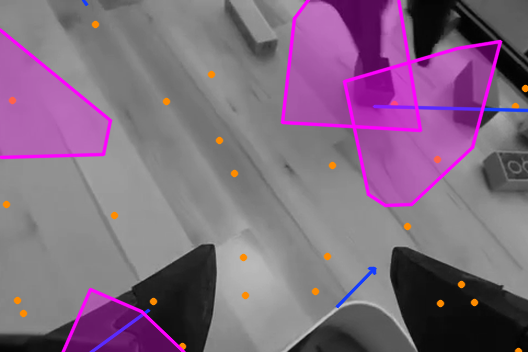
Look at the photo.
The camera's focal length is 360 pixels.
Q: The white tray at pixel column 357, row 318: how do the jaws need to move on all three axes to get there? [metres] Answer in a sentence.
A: Along the gripper's own axes, the white tray at pixel column 357, row 318 is offset from the fingertips by 0.036 metres right, 0.076 metres down and 0.068 metres forward.
